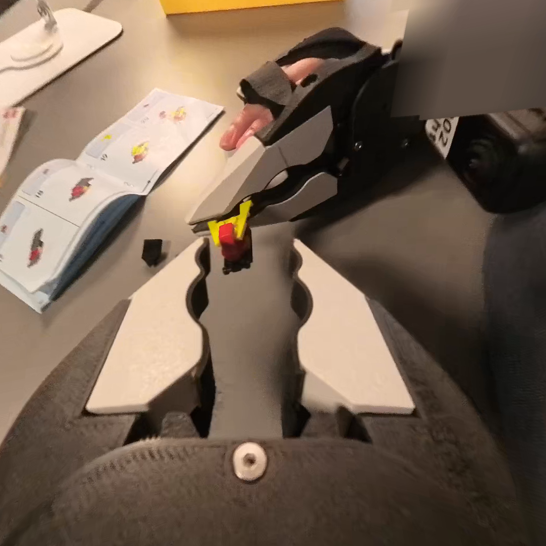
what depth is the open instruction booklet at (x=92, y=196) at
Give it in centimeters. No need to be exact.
23 cm.
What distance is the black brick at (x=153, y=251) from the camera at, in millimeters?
Depth: 221 mm.
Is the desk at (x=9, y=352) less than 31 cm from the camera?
yes
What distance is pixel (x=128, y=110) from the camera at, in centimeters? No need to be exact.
That's 31 cm.
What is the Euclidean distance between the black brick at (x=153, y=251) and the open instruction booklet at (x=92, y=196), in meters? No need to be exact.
Close to 0.07 m.
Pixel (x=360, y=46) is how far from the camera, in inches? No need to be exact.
Roughly 7 in.
